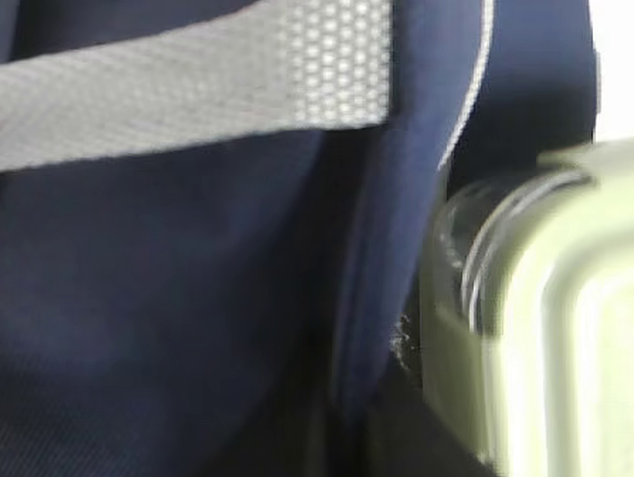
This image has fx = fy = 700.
Q1. What's the camera depth reading for the spot at pixel column 92, row 253 in cm? Just the number.
A1. 11.6

Q2. Please report the distance between the lens and the spot at pixel column 155, row 135. [cm] Just the number.
A2. 10.2

Q3. Taking depth into account, what's the distance between the spot at pixel column 155, row 64 and the spot at pixel column 325, row 246 in cm? Just the number.
A3. 3.7

Q4. Camera-to-spot at pixel column 200, row 313 range in cm? Just the number.
A4. 11.9

Q5. Please compute the straight-line distance between the spot at pixel column 301, row 163 and the spot at pixel column 92, row 253. [cm] Just the number.
A5. 3.8

